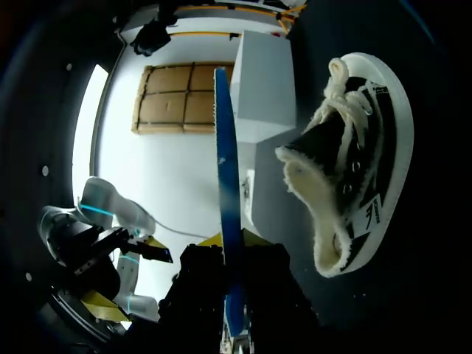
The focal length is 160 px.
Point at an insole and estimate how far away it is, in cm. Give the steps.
Position in the image: (225, 147)
Opposite edges: (219, 202), (240, 201)
Apparent span = √((240 - 219)² + (202 - 201)²) = 21 px
True span ≈ 1.0 cm
Depth = focal length × true span / apparent span = 160 × 1.0 / 21 = 7.6 cm
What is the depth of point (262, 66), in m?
0.31
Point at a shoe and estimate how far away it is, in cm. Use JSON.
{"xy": [354, 169], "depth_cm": 8.9}
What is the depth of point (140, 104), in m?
1.31
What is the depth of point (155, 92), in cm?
132.8
